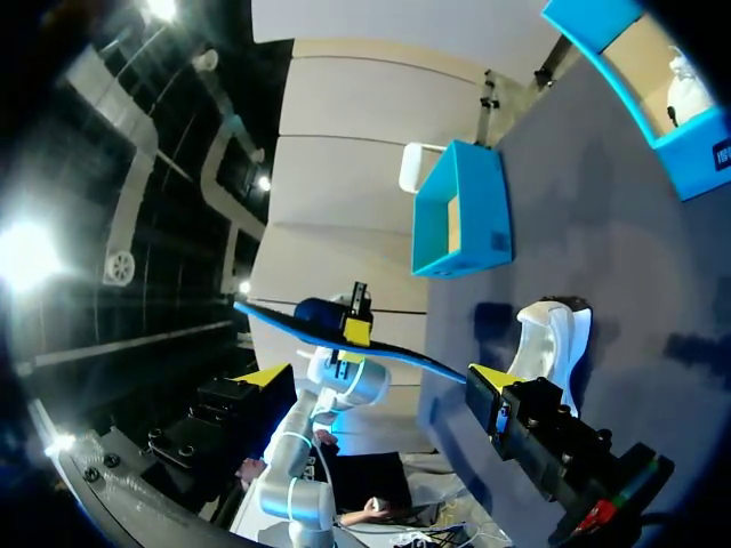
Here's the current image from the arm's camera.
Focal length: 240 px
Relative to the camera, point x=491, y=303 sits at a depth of 22.2 inches.
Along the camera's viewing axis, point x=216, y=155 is 148.4 inches out.
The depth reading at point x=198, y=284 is 176.6 inches.
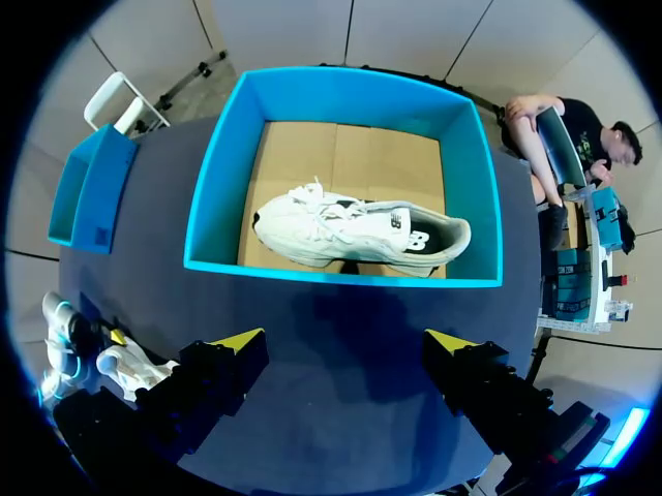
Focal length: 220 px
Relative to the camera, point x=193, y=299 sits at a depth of 12.5 inches.
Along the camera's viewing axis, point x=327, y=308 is 13.2 inches out.
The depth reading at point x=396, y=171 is 14.4 inches.
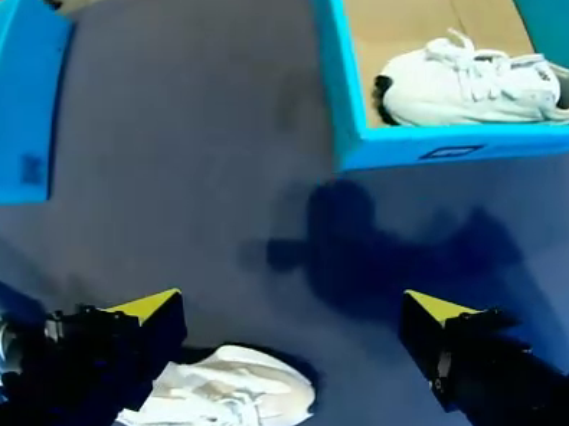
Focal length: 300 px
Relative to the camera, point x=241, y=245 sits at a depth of 13.1 inches.
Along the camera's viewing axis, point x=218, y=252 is 13.2 inches out.
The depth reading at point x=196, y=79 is 13.3 inches.
